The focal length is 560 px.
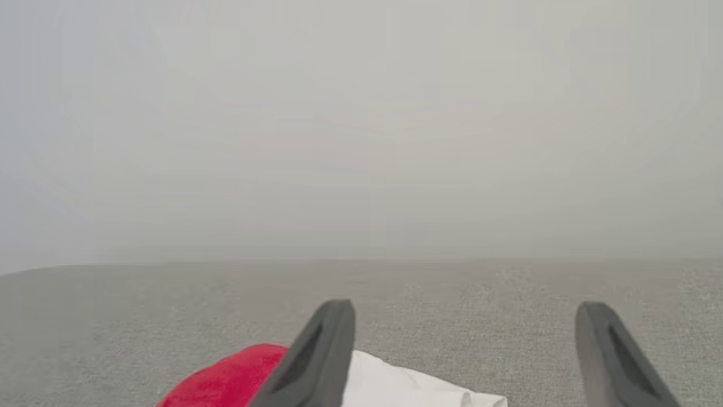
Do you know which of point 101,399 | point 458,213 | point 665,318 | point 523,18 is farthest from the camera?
point 458,213

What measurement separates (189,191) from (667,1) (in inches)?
23.17

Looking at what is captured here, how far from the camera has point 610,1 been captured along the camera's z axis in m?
0.510

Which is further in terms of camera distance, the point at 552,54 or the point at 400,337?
the point at 552,54

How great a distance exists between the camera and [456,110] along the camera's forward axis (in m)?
0.606

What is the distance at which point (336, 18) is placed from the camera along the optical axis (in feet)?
1.973

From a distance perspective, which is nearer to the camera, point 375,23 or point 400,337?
point 400,337

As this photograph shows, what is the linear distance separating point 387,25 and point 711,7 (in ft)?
1.018

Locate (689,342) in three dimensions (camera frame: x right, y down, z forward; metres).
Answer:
(0.204, 0.087, 0.327)

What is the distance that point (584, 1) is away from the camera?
0.518m

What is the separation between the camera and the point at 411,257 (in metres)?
0.704

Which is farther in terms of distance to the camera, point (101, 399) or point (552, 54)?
point (552, 54)

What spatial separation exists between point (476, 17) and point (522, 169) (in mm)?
168

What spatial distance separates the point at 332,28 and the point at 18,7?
37.0 centimetres

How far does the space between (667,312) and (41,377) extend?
45.2 cm

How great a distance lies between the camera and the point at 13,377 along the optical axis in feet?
1.536

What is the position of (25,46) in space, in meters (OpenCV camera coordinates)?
(-0.385, -0.182, 0.732)

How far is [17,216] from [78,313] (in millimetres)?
409

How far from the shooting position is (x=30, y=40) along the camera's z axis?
2.381ft

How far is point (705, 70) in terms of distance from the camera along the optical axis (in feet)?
1.662

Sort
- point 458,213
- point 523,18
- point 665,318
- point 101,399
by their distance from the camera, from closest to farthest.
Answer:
point 665,318 → point 101,399 → point 523,18 → point 458,213

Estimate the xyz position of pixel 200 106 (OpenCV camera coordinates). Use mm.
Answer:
(-181, -111, 698)

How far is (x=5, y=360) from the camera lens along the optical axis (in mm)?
495
